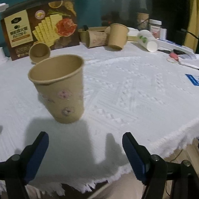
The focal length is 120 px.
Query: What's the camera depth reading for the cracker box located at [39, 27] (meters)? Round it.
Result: 0.38
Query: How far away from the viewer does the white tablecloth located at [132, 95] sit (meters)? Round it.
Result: 0.22
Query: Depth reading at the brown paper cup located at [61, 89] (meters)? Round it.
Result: 0.13
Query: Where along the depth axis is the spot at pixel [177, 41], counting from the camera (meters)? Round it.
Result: 0.43
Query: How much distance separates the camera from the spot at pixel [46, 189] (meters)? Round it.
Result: 0.11
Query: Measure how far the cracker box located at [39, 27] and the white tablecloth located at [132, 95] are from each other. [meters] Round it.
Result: 0.45
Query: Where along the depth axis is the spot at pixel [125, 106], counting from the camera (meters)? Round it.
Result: 0.20
